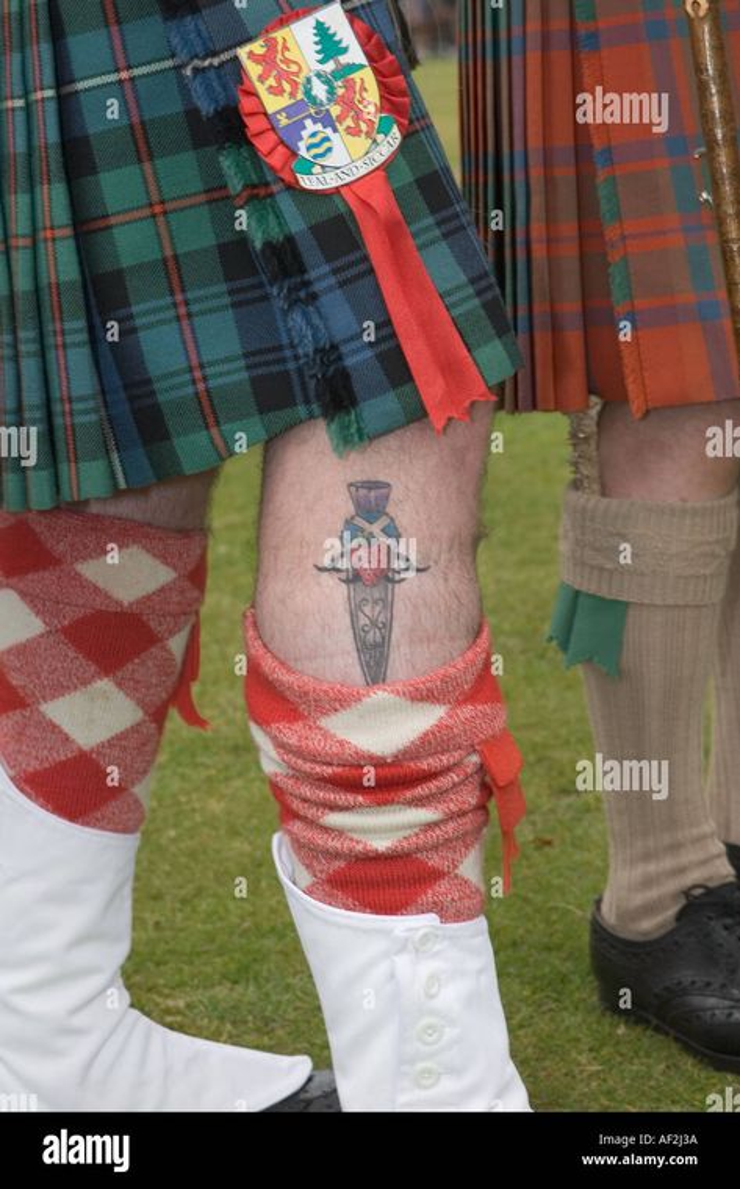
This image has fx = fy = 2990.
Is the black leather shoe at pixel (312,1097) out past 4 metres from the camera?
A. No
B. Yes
A
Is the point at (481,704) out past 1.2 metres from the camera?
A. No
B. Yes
B
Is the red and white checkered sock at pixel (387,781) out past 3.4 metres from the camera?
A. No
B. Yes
A
